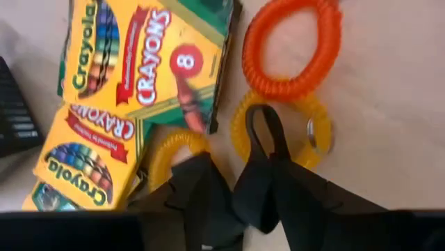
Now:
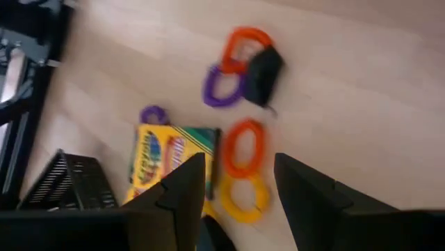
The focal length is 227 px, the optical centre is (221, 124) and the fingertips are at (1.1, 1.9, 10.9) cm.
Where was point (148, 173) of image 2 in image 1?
[92, 77]
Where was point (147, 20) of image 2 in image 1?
out of view
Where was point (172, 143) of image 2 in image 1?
[143, 20]
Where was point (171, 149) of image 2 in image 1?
[139, 32]
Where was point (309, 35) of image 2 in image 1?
out of view
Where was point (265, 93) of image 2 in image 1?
out of view
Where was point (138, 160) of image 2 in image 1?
[74, 52]
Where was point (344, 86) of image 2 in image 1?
out of view
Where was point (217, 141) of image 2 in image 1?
[234, 24]
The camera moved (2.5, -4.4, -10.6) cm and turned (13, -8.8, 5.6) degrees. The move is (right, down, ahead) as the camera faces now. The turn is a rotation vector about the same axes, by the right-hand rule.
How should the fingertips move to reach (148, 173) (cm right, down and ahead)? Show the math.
In image 1: (92, 77)
Lens distortion: small
Corrected for the turn = (92, 77) rotated by (-13, 8.8, -5.6) degrees = (135, 141)
Disparity in y = 141 - 173 = -32 px
Pixels from centre = 141 - 124 = 17 px
Depth = (focal length × move down - pixels from centre × move ahead) / disparity = (227 × (-4.4) - 17 × (-10.6)) / (-32) = (-998.8 - (-180.2)) / (-32) = -818.6 / (-32) = 25.6 cm
Right of the camera = (x - centre x) × depth / focal length = (148 - 221) × 25.6 / 227 = -8.2 cm
Down from the camera = (y - centre y) × depth / focal length = (173 - 124) × 25.6 / 227 = 5.5 cm
From the fingertips = (right, down, depth) - fingertips = (-8.2, 5.5, 25.6) - (1.1, 1.9, 10.9) = (-9.3, 3.6, 14.7) cm
Between the fingers? no
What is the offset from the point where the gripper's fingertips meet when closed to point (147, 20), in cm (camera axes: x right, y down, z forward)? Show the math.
In image 1: out of view, so can't triangulate
Depth by eye ≈ 29.8 cm
Right of the camera = (x - centre x) × depth / focal length = (147 - 221) × 29.8 / 227 = -9.7 cm
Down from the camera = (y - centre y) × depth / focal length = (20 - 124) × 29.8 / 227 = -13.7 cm
From the fingertips = (right, down, depth) - fingertips = (-9.7, -13.7, 29.8) - (1.1, 1.9, 10.9) = (-10.8, -15.6, 18.9) cm
Between the fingers? no
